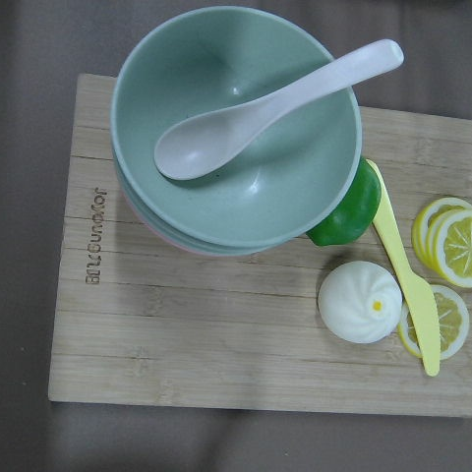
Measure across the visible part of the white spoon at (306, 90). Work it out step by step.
True span ~ 15.0 cm
Edge pixels: (156, 166), (398, 45)
Span in pixels = sqrt((398 - 156)**2 + (166 - 45)**2) = 271 px
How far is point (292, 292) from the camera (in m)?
0.351
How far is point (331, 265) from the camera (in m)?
0.356
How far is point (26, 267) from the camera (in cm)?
33.5
